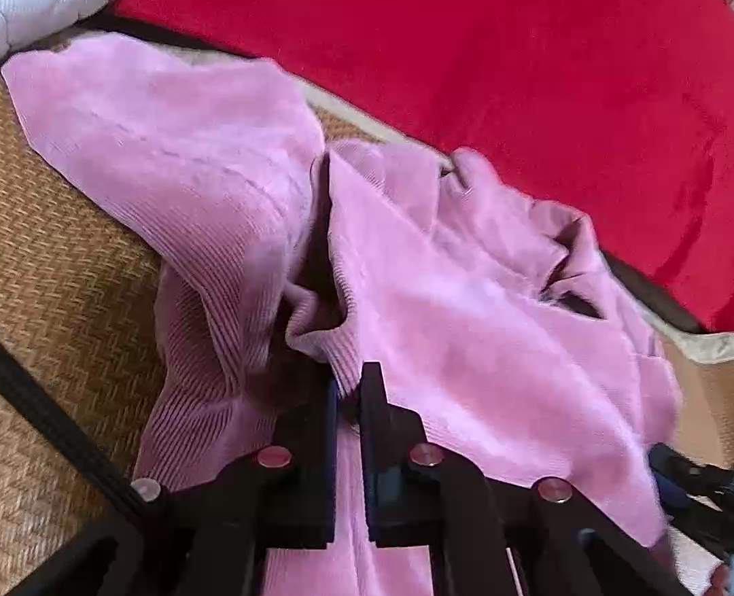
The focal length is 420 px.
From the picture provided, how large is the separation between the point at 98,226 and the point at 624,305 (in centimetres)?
41.6

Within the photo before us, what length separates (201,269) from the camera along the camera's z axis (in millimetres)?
136

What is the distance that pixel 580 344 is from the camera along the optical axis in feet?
0.896

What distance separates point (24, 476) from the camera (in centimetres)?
10.5

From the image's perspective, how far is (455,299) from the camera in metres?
0.213

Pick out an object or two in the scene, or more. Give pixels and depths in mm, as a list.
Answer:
- pink garment (465, 317): 207 mm

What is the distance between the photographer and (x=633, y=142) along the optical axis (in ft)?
1.342

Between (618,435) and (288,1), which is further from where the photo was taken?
(288,1)

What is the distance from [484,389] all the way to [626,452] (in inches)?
4.80

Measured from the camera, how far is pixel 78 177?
0.174 m

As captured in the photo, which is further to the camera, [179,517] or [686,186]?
[686,186]

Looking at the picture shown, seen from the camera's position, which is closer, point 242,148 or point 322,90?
point 242,148

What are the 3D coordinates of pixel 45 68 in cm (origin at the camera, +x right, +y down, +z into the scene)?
(-22.2, -15.5, 19.3)

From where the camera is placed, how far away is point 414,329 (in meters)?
0.192

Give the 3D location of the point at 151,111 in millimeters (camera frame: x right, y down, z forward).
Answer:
(-119, -102, 193)

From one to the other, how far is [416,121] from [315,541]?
0.389 m

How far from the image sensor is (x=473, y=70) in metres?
0.354

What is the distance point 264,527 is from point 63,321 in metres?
0.139
